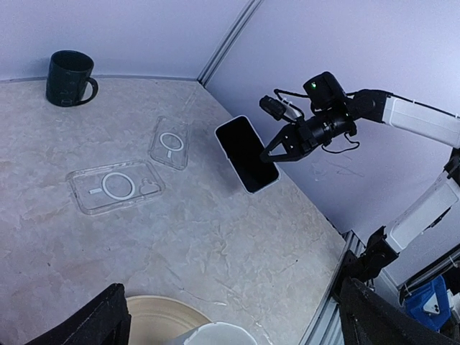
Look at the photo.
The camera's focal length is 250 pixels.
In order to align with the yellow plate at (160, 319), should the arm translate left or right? For alignment with the yellow plate at (160, 319), the direction of travel is left.
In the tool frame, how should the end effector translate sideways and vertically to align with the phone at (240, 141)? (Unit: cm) The in-plane displacement from the gripper axis to the phone at (240, 141) amounts to 2.0 cm right and 7.5 cm down.
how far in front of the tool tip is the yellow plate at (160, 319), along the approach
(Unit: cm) In the gripper's forward direction, the gap from the tips to the yellow plate at (160, 319) measures 9.9 cm.
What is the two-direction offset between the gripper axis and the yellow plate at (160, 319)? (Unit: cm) To center the yellow plate at (160, 319) on the tool axis, the gripper moves 8.6 cm left and 19.0 cm down.
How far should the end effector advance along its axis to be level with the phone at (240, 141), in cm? Only counting the approach direction, the phone at (240, 141) is forward of the fingertip plane by 40.6 cm.
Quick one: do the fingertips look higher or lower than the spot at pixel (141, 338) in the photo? In the photo, the fingertips appear higher than the spot at pixel (141, 338).
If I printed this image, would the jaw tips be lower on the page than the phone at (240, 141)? Yes.
